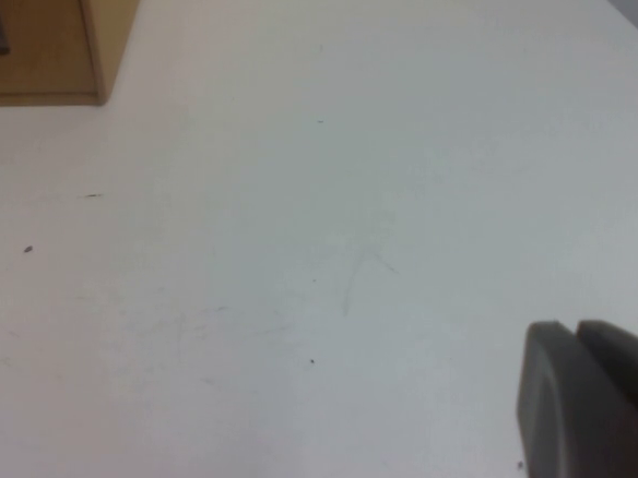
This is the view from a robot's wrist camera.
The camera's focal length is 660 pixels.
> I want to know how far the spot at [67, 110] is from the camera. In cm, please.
About 42.3 cm.
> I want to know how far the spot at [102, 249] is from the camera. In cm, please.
About 32.6 cm.
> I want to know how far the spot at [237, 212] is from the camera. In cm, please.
About 34.9 cm.
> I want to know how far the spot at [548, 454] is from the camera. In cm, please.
About 10.2 cm.
